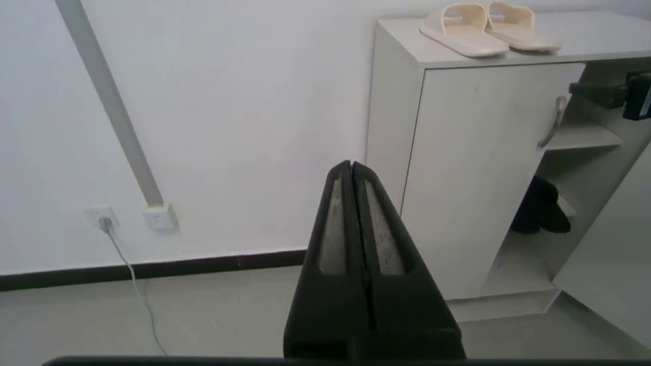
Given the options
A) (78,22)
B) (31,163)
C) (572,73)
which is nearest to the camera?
(572,73)

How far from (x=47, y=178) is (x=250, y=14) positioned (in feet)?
2.331

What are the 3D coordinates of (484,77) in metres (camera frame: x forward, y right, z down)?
(0.543, 0.270, -0.182)

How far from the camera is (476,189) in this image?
2.295 ft

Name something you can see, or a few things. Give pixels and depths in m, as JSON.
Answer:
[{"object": "shelf", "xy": [582, 137], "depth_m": 0.787}]

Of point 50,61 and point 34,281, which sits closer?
point 50,61

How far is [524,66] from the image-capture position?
0.542m

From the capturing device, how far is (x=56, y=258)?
107.0cm

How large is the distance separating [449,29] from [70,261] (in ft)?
4.203

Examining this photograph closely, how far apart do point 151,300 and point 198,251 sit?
0.730 feet

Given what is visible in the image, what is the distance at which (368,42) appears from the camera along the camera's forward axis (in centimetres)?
79.2

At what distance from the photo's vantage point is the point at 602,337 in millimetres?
1077

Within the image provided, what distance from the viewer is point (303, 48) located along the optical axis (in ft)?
2.573

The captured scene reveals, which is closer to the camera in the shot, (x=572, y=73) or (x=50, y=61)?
(x=572, y=73)

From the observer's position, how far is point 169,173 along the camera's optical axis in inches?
36.71

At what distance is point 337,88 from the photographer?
85.0cm

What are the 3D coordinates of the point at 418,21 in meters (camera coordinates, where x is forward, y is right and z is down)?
(0.720, 0.212, -0.363)

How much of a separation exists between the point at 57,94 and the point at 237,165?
0.447 m
